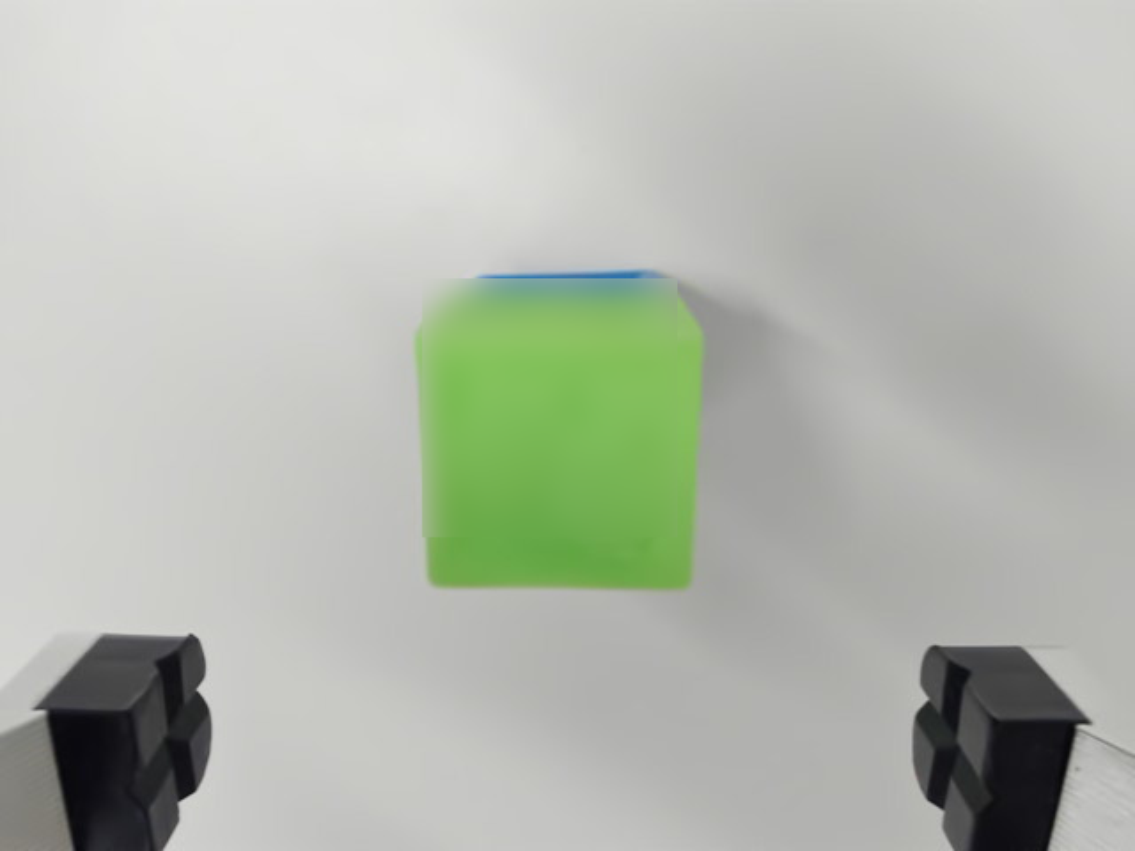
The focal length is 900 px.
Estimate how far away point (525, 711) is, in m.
0.31
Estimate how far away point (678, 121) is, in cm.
25.7
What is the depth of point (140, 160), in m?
0.26
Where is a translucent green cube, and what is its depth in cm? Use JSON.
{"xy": [561, 382], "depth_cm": 17.1}
